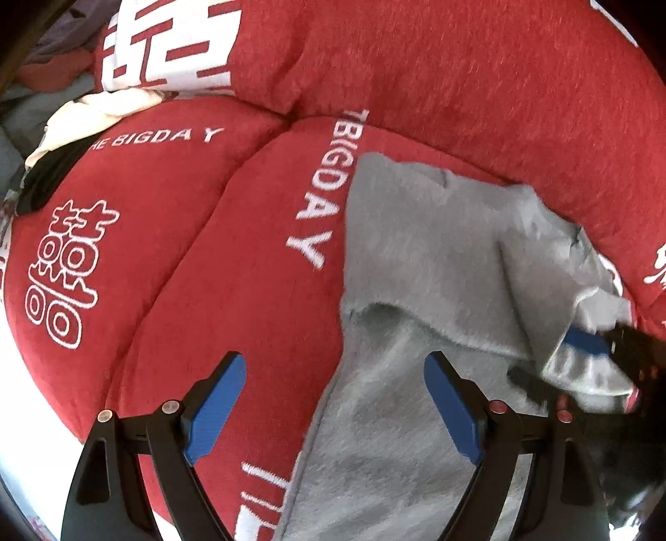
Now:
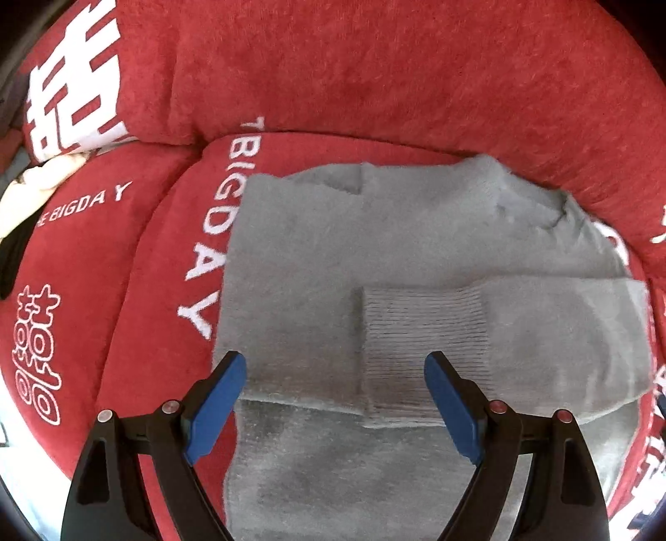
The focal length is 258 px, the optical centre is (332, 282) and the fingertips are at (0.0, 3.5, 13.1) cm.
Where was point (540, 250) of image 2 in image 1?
[556, 262]
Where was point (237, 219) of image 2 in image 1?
[347, 183]
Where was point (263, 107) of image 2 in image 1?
[371, 104]
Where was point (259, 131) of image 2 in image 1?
[360, 121]
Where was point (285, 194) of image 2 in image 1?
[398, 173]
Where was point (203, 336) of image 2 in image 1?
[315, 265]
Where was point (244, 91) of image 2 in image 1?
[364, 86]
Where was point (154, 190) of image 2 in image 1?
[246, 142]
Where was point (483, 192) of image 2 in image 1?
[523, 211]
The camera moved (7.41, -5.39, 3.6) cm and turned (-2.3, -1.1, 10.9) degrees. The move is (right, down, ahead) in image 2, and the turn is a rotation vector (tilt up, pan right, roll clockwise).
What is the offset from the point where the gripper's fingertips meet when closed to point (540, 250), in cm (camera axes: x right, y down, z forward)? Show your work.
Same point in image 1: (556, 262)
Lens distortion: too large to triangulate
Depth by eye ≈ 17.1 cm
Right of the camera ≈ 18.3 cm
Down from the camera ≈ -2.8 cm
From the fingertips = (right, down, depth) - fingertips = (18.3, -2.8, 17.1) - (0.0, 3.5, 13.1) = (18.3, -6.3, 4.0) cm
Between the fingers? no
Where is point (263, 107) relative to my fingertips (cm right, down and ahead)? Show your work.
Same point in image 1: (371, 104)
Lens distortion: too large to triangulate
Depth by eye ≈ 18.7 cm
Right of the camera ≈ -6.3 cm
Down from the camera ≈ -15.8 cm
From the fingertips = (right, down, depth) - fingertips = (-6.3, -15.8, 18.7) - (0.0, 3.5, 13.1) = (-6.3, -19.3, 5.6) cm
Between the fingers? no
